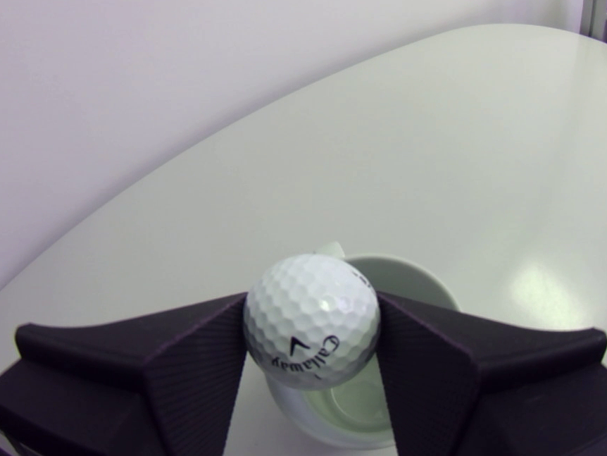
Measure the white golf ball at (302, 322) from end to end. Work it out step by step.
Actual size ≈ 4.8 cm
Endpoints: (243, 322), (379, 322)
Size in the image = 379 - 243 = 136 px
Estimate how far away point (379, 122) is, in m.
0.366
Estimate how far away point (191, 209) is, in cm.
34.1
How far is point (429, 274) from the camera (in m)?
0.127
